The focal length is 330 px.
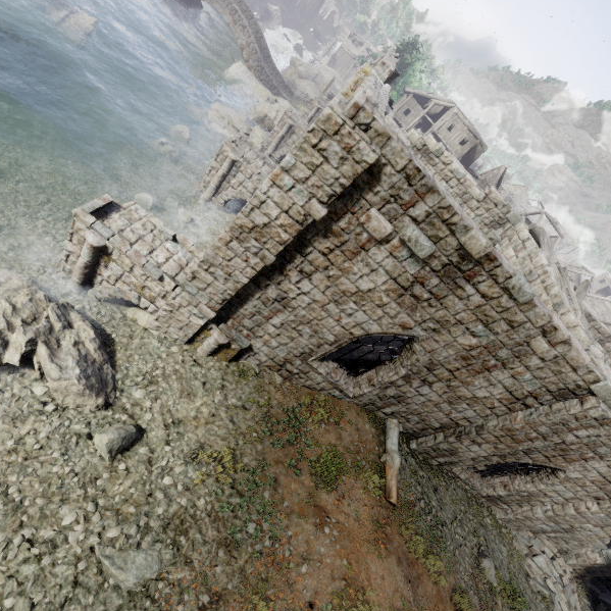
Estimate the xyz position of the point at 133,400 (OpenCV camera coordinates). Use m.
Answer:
(-4.81, 2.64, 9.02)

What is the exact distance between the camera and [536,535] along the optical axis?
46.7 feet

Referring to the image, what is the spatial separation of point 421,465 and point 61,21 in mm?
31137

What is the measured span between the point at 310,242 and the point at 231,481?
6427mm

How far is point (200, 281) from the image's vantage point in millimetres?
8991

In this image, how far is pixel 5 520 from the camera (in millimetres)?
6445

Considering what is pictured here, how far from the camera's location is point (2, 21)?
1728 centimetres

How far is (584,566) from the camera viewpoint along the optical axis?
14171 millimetres

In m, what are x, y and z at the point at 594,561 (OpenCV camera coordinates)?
(12.00, 10.65, 13.87)

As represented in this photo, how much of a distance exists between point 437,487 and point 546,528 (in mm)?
5586

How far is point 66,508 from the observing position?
273 inches

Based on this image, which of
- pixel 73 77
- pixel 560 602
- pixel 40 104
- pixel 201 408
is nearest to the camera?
pixel 201 408

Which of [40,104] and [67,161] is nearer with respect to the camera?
[67,161]

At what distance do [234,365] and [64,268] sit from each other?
6.27 metres

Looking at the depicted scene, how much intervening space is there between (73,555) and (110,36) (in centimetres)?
3213

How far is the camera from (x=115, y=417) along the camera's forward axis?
8527 mm

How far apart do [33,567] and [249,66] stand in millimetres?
42316

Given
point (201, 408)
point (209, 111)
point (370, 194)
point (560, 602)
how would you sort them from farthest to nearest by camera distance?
point (209, 111)
point (560, 602)
point (201, 408)
point (370, 194)

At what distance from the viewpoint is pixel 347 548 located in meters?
8.00

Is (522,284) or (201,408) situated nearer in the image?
(522,284)

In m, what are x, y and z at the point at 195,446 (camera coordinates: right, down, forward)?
(-2.98, 3.79, 8.78)

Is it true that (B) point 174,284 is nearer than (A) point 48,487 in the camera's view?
No

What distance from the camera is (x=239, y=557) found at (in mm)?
7414
